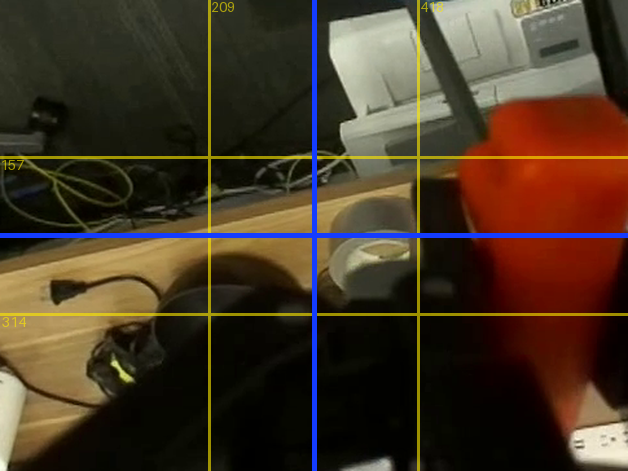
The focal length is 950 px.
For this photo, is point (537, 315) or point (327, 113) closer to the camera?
point (537, 315)
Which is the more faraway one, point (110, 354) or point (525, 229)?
point (110, 354)
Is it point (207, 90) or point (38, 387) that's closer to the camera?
point (38, 387)
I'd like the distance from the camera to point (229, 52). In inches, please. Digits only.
60.2
